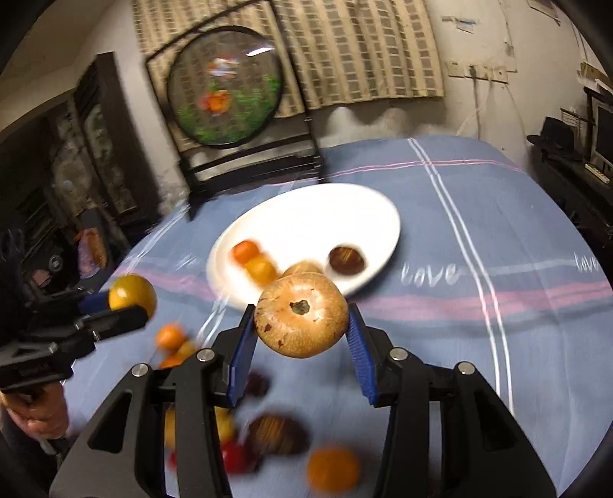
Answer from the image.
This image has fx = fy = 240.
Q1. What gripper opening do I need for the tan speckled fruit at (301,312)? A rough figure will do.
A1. 43mm

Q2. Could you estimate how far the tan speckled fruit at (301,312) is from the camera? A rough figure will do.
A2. 103mm

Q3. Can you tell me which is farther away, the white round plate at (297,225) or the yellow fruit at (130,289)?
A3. the white round plate

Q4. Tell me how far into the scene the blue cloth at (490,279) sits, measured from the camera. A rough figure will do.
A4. 188mm

